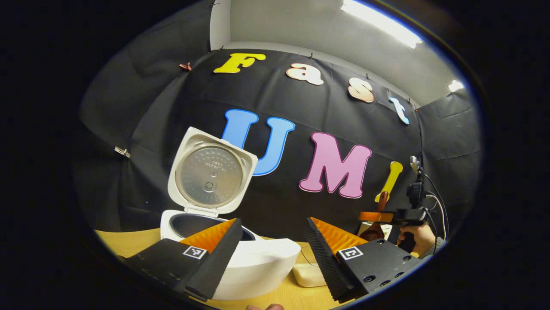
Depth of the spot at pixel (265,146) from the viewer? 60.5cm, roughly.
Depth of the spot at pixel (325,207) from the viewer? 58.7cm, roughly.
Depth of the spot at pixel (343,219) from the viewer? 58.2cm, roughly.
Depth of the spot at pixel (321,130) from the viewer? 62.5cm, roughly.
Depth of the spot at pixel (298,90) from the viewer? 69.2cm, roughly.
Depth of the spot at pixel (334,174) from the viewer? 59.0cm, roughly.
